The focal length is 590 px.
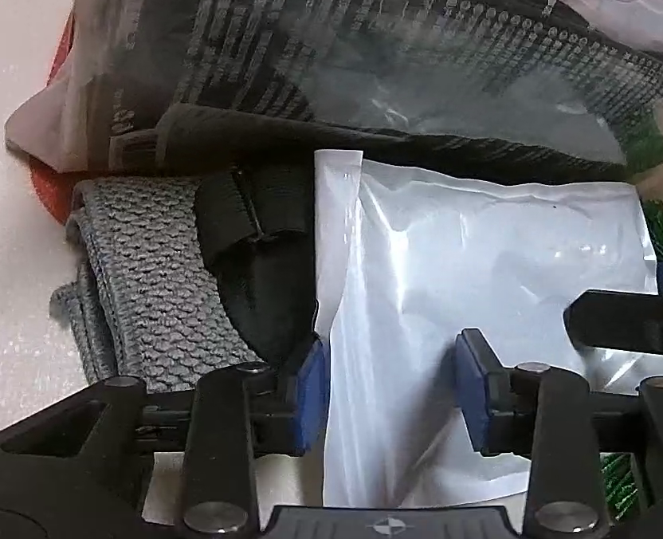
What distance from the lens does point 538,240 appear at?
0.189 metres

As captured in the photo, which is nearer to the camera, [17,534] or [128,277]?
[17,534]

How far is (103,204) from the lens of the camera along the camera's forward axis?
0.155 metres

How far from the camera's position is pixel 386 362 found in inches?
6.09

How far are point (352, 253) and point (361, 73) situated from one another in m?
0.047

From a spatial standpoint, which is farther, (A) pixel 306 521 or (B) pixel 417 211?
(B) pixel 417 211

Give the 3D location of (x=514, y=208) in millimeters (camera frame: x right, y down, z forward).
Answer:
(60, -19, 188)

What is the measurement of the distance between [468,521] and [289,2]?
0.340 feet

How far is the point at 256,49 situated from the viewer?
0.421ft

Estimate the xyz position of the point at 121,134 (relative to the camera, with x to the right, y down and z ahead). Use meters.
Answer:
(-0.058, -0.036, 0.154)

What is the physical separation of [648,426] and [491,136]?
0.388ft

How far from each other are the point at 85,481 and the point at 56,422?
0.024 meters

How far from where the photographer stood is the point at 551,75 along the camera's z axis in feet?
0.505

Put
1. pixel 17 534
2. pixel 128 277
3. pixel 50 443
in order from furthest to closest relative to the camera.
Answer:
pixel 128 277, pixel 50 443, pixel 17 534

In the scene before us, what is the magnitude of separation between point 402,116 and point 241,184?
0.159 ft

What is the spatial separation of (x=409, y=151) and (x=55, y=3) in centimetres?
17.8

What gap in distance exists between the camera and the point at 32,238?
0.167 m

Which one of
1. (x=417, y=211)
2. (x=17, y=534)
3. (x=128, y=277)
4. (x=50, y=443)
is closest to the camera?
(x=17, y=534)

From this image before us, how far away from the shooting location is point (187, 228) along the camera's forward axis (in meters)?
0.158

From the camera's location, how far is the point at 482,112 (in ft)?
0.545

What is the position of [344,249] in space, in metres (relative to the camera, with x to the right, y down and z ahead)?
(0.003, -0.005, 0.157)

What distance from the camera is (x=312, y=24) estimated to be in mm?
124

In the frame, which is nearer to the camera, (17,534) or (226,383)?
(17,534)
